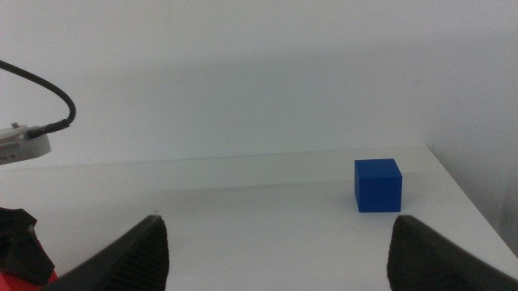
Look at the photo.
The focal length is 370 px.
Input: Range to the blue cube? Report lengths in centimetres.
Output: 44.3 cm
